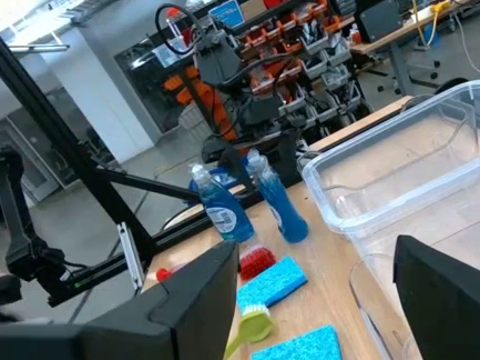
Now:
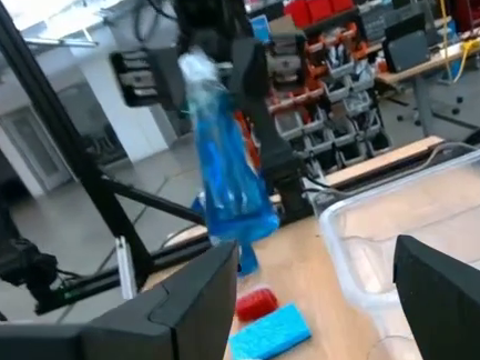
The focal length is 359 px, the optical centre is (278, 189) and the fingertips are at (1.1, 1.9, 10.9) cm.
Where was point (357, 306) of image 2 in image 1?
[337, 230]
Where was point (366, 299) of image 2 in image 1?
[344, 223]
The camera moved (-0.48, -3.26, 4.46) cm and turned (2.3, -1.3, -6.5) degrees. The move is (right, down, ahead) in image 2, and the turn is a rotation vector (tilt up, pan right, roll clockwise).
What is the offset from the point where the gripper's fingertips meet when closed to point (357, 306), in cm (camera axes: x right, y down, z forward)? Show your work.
Same point in image 1: (337, 230)
Lens distortion: small
With the camera's turn undone = (337, 230) rotated by (-2.3, 1.3, 6.5) degrees = (340, 252)
Parallax in y = 252 - 306 = -54 px
Pixels from centre = 252 - 189 = 63 px
Depth = (focal length * move down - pixels from centre * move ahead) / parallax = (359 * (-3.26) - 63 * 4.46) / (-54) = (-1170.34 - 280.98) / (-54) = -1451.32 / (-54) = 26.9 cm
Right of the camera = (x - centre x) * depth / focal length = (357 - 278) * 26.9 / 359 = 5.9 cm
Down from the camera = (y - centre y) * depth / focal length = (306 - 189) * 26.9 / 359 = 8.8 cm
From the fingertips = (right, down, depth) - fingertips = (5.9, 8.8, 26.9) - (1.1, 1.9, 10.9) = (4.8, 6.9, 16.0) cm
Between the fingers? no
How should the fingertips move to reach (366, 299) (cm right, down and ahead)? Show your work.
Same point in image 1: (344, 223)
Lens distortion: small
With the camera's turn undone = (344, 223) rotated by (-2.3, 1.3, 6.5) degrees = (348, 246)
Parallax in y = 246 - 299 = -53 px
Pixels from centre = 246 - 189 = 57 px
Depth = (focal length * move down - pixels from centre * move ahead) / parallax = (359 * (-3.26) - 57 * 4.46) / (-53) = (-1170.34 - 254.22) / (-53) = -1424.56 / (-53) = 26.9 cm
Right of the camera = (x - centre x) * depth / focal length = (366 - 278) * 26.9 / 359 = 6.6 cm
Down from the camera = (y - centre y) * depth / focal length = (299 - 189) * 26.9 / 359 = 8.2 cm
From the fingertips = (right, down, depth) - fingertips = (6.6, 8.2, 26.9) - (1.1, 1.9, 10.9) = (5.5, 6.3, 16.0) cm
Between the fingers? no
